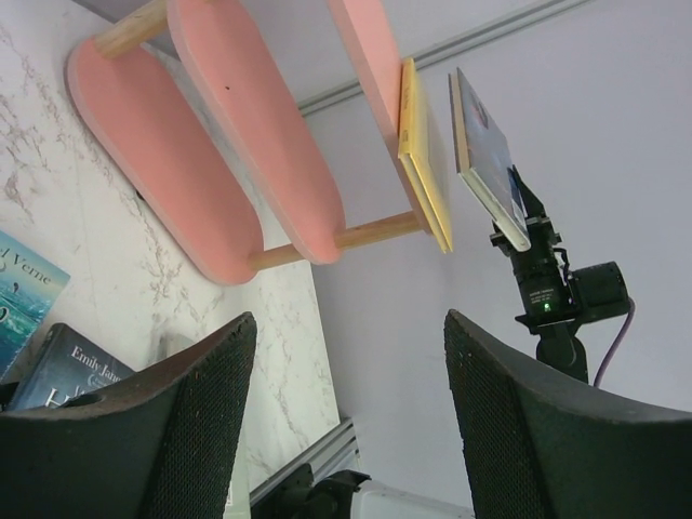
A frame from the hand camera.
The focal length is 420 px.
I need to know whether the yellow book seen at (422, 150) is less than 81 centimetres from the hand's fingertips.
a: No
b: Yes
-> b
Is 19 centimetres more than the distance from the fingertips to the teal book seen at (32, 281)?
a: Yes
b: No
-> b
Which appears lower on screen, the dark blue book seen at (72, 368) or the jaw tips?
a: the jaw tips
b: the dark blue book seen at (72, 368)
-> b
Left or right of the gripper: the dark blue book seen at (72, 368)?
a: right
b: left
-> b
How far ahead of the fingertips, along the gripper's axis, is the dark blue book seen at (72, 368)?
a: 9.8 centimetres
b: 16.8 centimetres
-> a
